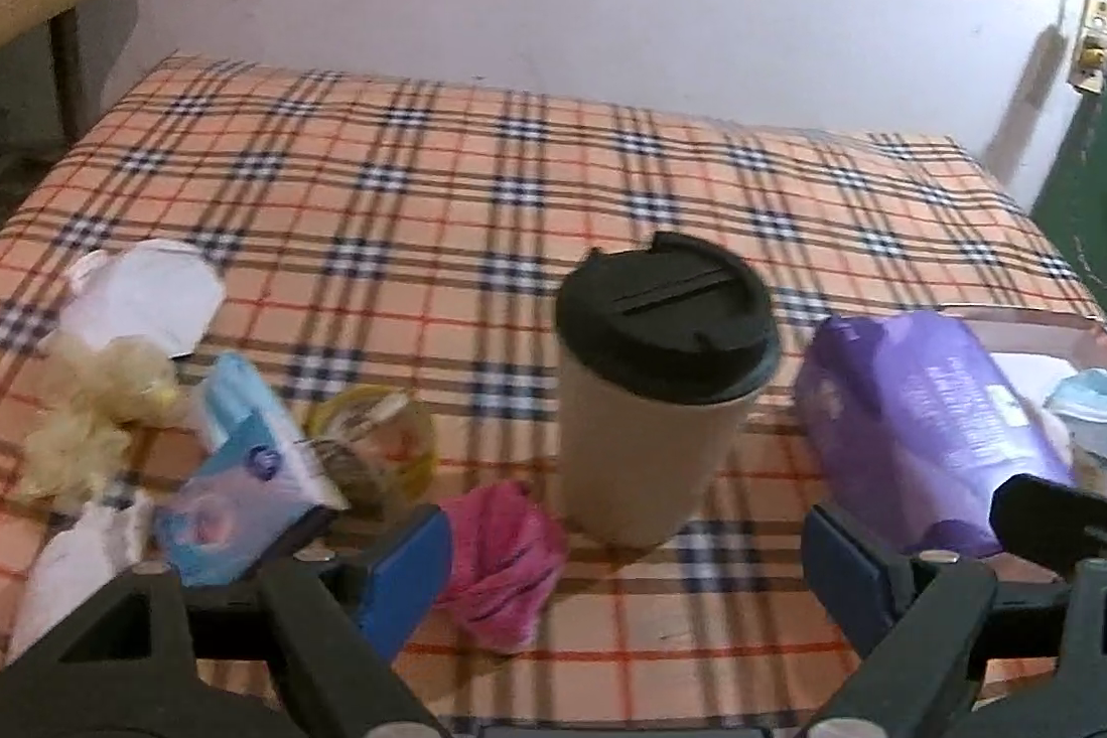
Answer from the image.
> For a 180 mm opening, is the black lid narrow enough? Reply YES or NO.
YES
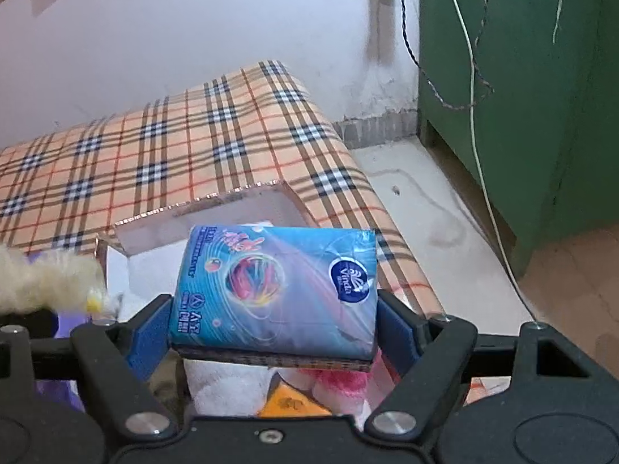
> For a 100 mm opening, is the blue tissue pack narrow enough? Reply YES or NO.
YES
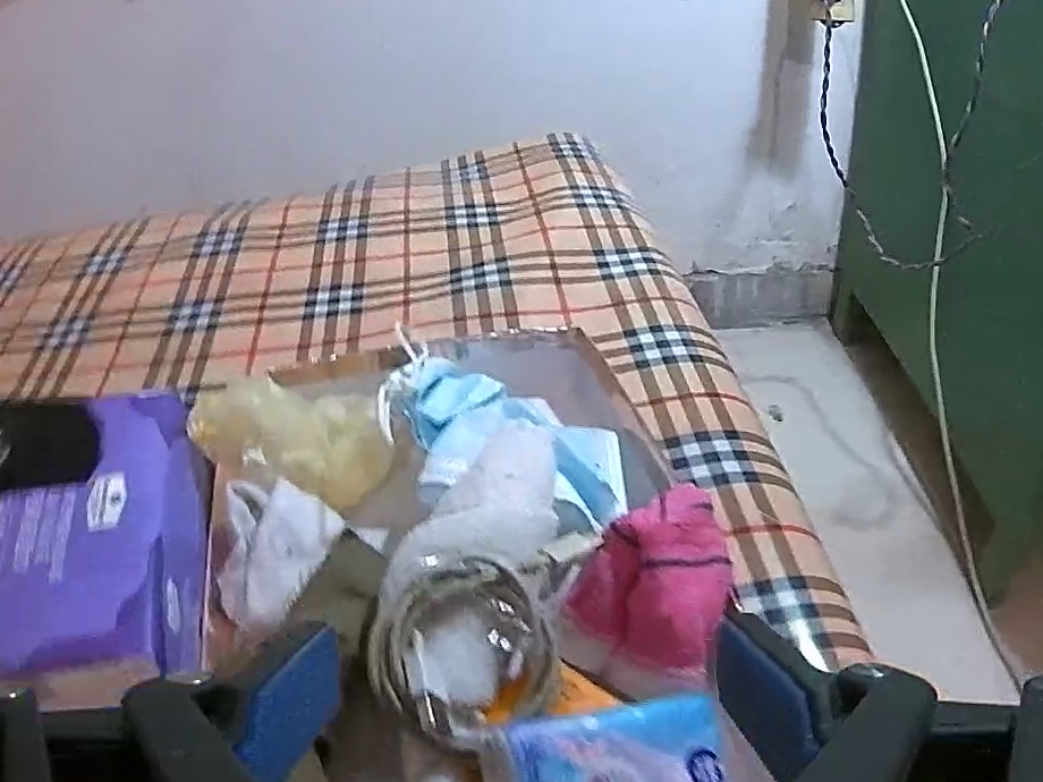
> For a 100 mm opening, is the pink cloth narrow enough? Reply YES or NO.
YES
